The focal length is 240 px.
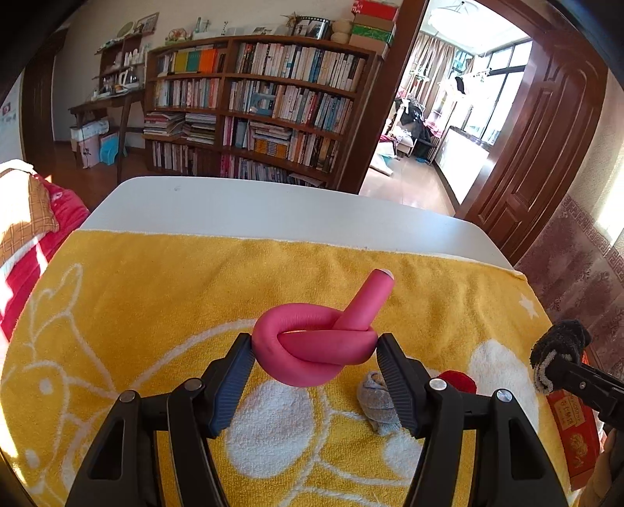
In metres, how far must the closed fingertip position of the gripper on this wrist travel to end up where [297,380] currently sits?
0.031

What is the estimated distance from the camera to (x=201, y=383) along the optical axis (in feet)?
0.244

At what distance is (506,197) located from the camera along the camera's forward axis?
3.035ft

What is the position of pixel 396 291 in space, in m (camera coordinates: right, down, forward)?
(0.087, 0.018, 0.248)

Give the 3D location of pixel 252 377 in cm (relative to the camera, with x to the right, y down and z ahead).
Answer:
(-4.4, 7.2, 15.3)

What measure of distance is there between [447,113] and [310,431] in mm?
4494

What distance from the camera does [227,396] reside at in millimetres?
77

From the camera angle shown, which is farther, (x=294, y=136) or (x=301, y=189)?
(x=294, y=136)

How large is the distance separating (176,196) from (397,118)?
394.6 centimetres

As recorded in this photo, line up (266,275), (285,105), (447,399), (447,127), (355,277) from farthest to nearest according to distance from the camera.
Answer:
(447,127)
(285,105)
(355,277)
(266,275)
(447,399)

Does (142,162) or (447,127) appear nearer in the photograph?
(142,162)

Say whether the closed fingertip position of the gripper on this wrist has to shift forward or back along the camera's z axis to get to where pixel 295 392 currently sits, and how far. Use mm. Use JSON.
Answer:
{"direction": "forward", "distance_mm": 23}

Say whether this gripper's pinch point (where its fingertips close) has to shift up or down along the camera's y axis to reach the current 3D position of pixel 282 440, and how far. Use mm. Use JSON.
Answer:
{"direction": "down", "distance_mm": 70}

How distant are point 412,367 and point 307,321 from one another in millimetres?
57

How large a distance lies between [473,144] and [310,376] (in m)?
3.826

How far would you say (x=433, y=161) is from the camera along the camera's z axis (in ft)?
12.859

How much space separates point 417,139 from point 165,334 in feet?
15.011

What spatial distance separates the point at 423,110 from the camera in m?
3.369

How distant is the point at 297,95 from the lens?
1.040 meters

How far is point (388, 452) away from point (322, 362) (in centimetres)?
9.8

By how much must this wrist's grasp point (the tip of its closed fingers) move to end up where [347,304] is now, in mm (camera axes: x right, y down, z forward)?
(29, -7, 92)

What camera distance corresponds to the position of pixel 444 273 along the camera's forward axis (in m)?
0.297

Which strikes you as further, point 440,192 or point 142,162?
point 440,192

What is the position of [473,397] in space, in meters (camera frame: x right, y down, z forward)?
(0.059, 0.046, 0.067)

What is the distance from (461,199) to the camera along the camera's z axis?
261.6cm

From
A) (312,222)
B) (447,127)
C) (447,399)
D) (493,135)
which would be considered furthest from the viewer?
(447,127)

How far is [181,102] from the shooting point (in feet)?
3.824
